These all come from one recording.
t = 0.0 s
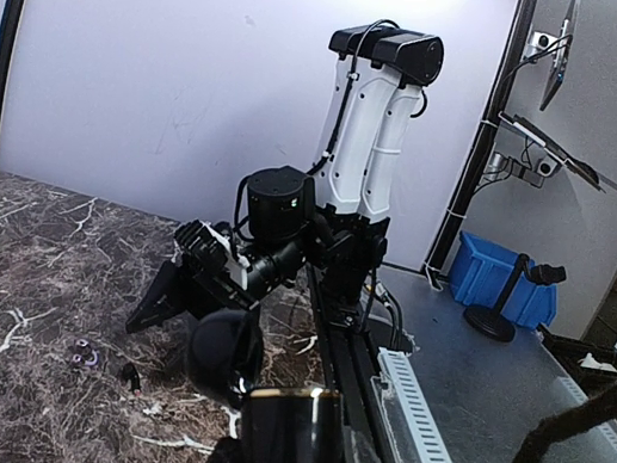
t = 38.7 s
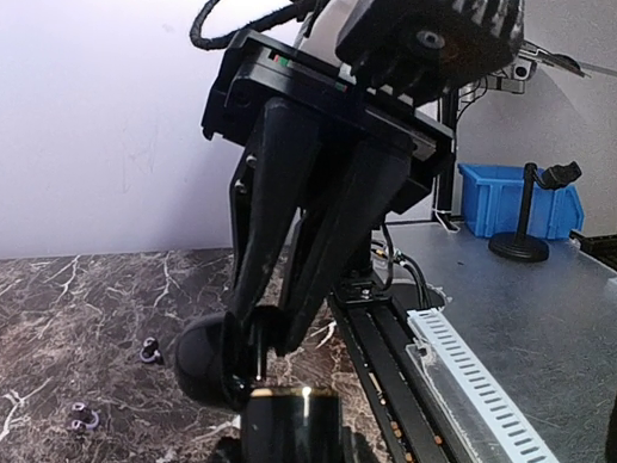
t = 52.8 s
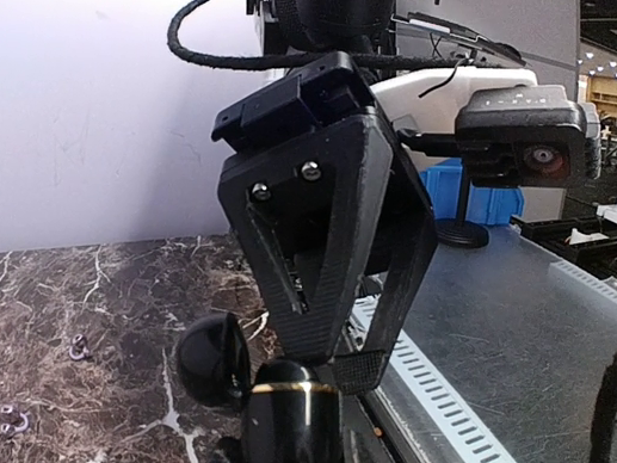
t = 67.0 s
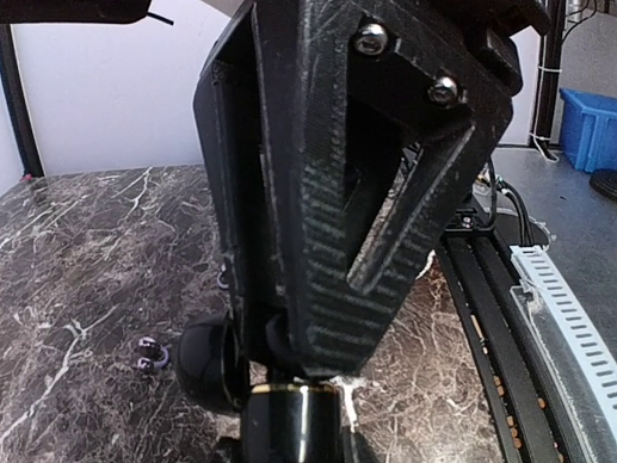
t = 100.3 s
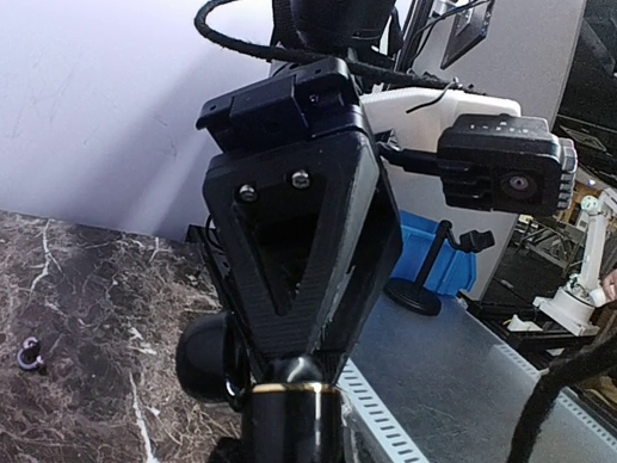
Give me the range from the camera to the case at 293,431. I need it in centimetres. 7.1
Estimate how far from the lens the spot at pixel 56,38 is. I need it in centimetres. 48.3
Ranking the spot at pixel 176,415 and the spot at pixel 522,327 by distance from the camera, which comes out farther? spot at pixel 522,327
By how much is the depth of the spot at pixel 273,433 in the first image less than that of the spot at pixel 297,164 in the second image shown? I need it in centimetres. 6.0
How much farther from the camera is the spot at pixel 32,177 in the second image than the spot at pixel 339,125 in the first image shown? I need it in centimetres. 21.9
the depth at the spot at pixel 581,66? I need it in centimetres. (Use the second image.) 95.5
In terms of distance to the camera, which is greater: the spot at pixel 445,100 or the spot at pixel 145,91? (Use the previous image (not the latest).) spot at pixel 145,91
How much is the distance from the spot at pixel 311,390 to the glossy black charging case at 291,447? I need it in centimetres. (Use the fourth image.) 1.2
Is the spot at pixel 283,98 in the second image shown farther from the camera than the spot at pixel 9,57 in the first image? no
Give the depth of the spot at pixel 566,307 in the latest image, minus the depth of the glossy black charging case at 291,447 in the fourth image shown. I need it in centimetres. 75.9
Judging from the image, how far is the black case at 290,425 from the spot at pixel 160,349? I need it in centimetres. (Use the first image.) 36.2
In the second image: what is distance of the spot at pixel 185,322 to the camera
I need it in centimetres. 46.1
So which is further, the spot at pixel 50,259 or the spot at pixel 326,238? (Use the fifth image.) spot at pixel 50,259
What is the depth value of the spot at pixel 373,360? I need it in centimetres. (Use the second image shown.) 39.4
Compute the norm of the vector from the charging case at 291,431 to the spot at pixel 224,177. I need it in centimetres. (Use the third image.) 11.0
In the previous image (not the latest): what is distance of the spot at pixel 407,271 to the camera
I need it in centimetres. 8.4
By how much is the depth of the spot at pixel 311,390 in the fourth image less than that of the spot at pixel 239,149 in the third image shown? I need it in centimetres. 9.0
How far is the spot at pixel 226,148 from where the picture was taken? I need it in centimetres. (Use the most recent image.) 16.1
